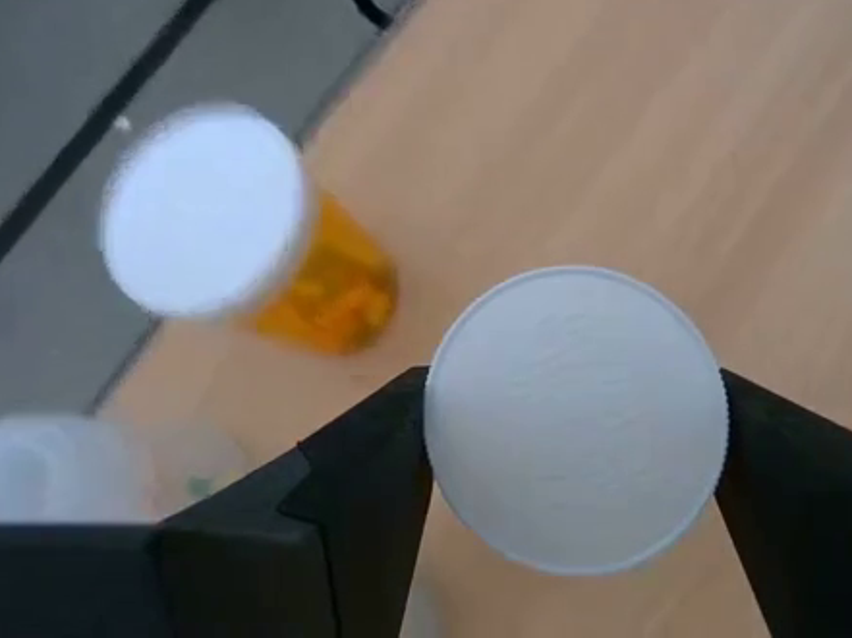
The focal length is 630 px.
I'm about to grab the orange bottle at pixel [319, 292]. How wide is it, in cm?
3.5 cm.

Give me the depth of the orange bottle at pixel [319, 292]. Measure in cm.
14.3 cm.

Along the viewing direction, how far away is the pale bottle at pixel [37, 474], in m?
0.120 m.

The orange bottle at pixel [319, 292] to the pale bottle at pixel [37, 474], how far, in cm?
6.4 cm.

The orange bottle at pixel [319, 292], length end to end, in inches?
2.8 in.

